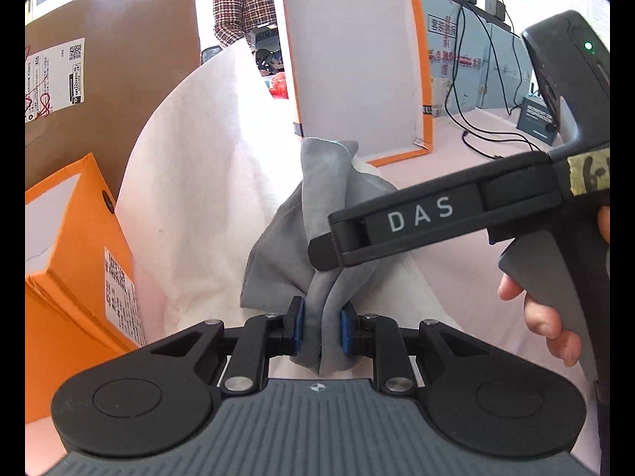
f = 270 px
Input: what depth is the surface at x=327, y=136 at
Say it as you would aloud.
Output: thirty-four centimetres
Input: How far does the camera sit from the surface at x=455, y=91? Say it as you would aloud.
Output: fifty-two centimetres
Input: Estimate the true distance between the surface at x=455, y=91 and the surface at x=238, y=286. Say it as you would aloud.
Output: sixty-four centimetres
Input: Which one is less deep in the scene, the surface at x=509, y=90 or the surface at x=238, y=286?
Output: the surface at x=238, y=286
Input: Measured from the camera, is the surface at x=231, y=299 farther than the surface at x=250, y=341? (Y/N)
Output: Y
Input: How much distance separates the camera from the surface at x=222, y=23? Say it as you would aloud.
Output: seventy-four centimetres
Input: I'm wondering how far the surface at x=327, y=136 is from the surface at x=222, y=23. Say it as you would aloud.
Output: eighty-six centimetres
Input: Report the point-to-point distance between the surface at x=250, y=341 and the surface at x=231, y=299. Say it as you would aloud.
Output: ten centimetres
